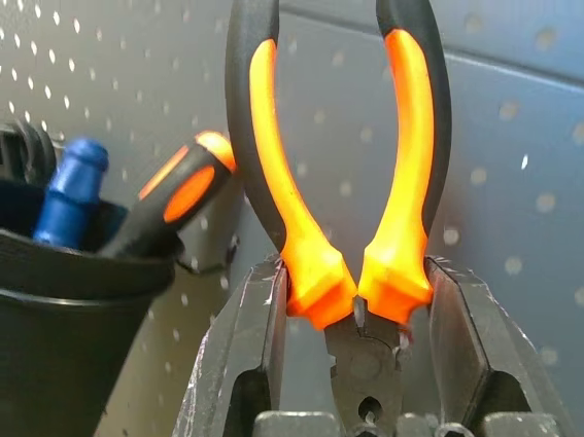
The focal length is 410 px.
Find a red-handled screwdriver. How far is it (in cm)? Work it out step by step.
Pixel: (181, 187)
Opposite edges: (148, 181), (188, 221)
Size in pixels = √((188 - 148)² + (221 - 181)²) = 57 px
Real size ≈ 2.5 cm
Distance from the camera = focal length × real size / size in pixels = 410 × 2.5 / 57 = 18.0 cm
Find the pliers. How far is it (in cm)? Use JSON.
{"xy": [394, 287], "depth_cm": 12.0}
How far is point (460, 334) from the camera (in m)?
0.103
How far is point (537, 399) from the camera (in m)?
0.080
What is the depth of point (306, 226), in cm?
12.1
